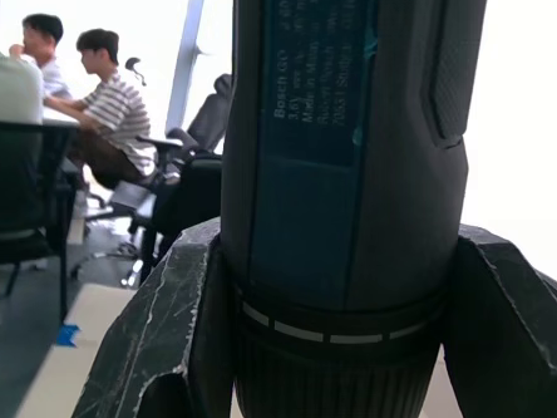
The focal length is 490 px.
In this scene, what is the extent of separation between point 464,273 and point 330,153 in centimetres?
3.0

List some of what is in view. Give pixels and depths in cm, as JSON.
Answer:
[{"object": "screwdriver", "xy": [346, 131], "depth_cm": 6.2}]

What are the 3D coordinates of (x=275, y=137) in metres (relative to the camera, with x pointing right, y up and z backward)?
(0.000, 0.009, -0.065)

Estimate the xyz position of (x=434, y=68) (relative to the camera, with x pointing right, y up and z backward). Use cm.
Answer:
(1.9, 1.7, -6.0)

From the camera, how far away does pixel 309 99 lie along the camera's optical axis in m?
0.062

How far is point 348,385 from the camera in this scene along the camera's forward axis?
0.078 metres

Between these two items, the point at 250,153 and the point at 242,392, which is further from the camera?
the point at 242,392

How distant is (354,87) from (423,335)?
41 millimetres

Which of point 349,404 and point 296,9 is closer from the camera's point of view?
point 296,9

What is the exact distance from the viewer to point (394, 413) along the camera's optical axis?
0.276 feet

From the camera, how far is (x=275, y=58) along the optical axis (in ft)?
0.201

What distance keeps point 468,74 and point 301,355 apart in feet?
0.153

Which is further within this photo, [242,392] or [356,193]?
[242,392]

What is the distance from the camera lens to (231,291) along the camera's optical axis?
7.9 cm

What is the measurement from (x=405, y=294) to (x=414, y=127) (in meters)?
0.025

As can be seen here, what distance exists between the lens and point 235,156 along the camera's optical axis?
7.0 centimetres

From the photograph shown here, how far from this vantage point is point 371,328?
7.3 centimetres

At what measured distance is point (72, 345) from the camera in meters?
0.522
